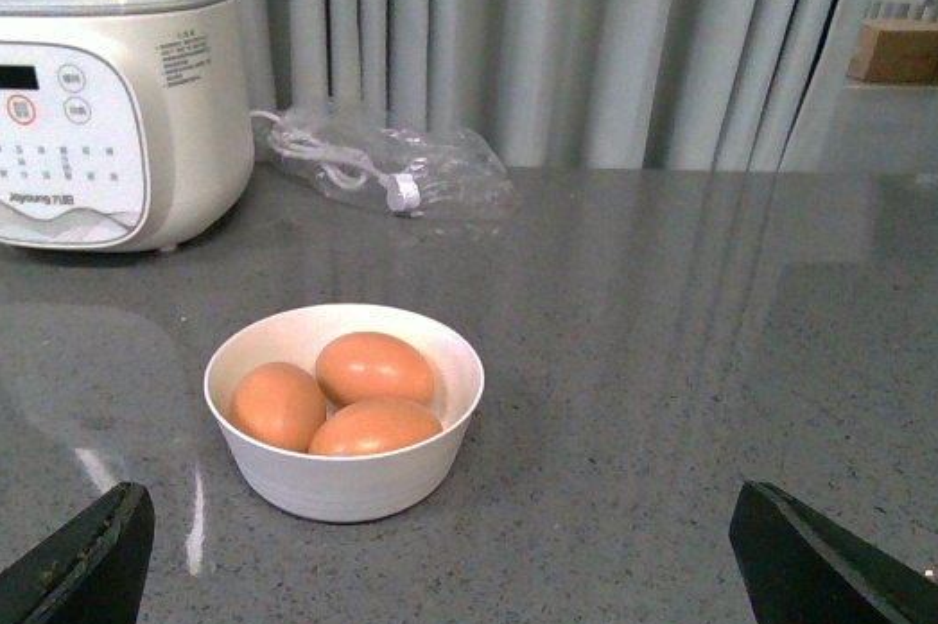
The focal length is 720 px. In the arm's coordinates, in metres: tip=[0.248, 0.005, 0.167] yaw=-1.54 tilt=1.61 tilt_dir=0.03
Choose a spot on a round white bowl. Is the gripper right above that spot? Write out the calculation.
Round white bowl: pixel (311, 486)
Going straight down, the gripper lands: below the image
Error right in the image ≈ -0.034 m
Error up in the image ≈ 0.137 m
Image right, in the arm's axes = (cos(yaw), sin(yaw)) = (cos(-1.54), sin(-1.54)) = (0.031, -1.000)
Image up, in the arm's axes = (-sin(yaw), cos(yaw)) = (1.000, 0.031)
Move = error right × image right + error up × image up = -0.034 × (0.031, -1.000) + 0.137 × (1.000, 0.031) = (0.136, 0.038) m
New position = tip + move = (0.248, 0.005) + (0.136, 0.038) = (0.384, 0.043) m
Distance to move = √(0.136² + 0.038²) = 0.141 m
Lined up (within 0.02 m)? 0.141 ≥ 0.02, so no
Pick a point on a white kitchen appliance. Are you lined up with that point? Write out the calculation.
White kitchen appliance: pixel (79, 78)
Going straight down, the gripper lands: below the image
Error right in the image ≈ -0.183 m
Error up in the image ≈ 0.370 m
Image right, in the arm's axes = (cos(yaw), sin(yaw)) = (cos(-1.54), sin(-1.54)) = (0.031, -1.000)
Image up, in the arm's axes = (-sin(yaw), cos(yaw)) = (1.000, 0.031)
Move = error right × image right + error up × image up = -0.183 × (0.031, -1.000) + 0.370 × (1.000, 0.031) = (0.364, 0.194) m
New position = tip + move = (0.248, 0.005) + (0.364, 0.194) = (0.612, 0.199) m
Distance to move = √(0.364² + 0.194²) = 0.412 m
Lined up (within 0.02 m)? 0.412 ≥ 0.02, so no
